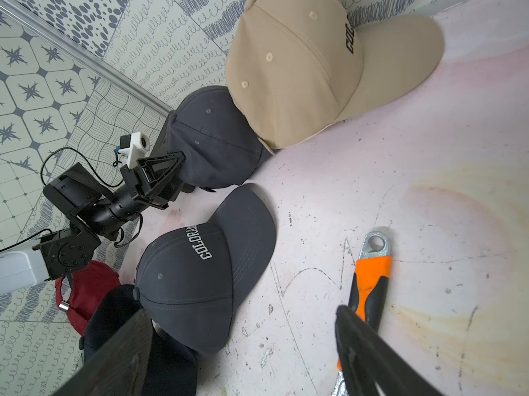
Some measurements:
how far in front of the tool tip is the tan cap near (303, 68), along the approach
Approximately 20.7 centimeters
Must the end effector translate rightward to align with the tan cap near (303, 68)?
Yes
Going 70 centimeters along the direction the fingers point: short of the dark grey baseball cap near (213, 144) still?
No
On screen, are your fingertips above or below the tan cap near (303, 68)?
Below
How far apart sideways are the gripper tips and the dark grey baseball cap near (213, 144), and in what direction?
4.3 centimeters to the left
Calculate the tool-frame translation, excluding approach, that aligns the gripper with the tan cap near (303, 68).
6.6 centimeters to the right and 9.4 centimeters up
